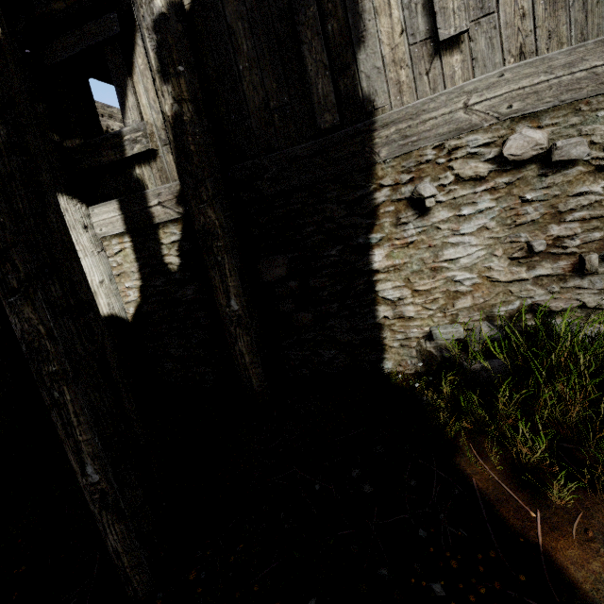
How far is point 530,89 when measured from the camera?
2.63 meters

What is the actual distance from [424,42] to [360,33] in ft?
1.96

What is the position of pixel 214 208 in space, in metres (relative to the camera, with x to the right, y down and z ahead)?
(-0.98, -1.06, 3.39)

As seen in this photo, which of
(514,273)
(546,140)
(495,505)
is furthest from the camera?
(514,273)

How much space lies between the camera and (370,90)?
9.64 feet

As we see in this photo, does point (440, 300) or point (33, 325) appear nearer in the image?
point (33, 325)

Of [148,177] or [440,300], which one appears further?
[148,177]

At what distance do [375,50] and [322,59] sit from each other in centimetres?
50

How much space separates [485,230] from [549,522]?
2419 mm

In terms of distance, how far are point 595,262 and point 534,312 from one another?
0.65m

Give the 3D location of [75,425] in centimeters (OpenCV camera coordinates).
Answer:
(-140, 77, 188)

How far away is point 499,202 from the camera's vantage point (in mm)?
2957

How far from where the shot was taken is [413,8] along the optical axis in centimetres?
271

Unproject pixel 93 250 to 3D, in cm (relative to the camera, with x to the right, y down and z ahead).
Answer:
(-283, -70, 410)

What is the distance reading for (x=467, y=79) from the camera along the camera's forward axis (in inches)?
108

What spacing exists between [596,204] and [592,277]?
68cm

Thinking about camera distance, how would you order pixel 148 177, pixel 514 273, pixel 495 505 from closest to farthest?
pixel 495 505, pixel 514 273, pixel 148 177

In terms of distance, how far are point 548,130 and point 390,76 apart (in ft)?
4.97

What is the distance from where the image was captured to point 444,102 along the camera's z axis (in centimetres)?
281

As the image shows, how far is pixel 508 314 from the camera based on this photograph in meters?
3.18

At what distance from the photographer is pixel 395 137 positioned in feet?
9.83

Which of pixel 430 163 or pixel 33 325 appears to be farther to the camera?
pixel 430 163

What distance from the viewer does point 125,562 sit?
208 centimetres
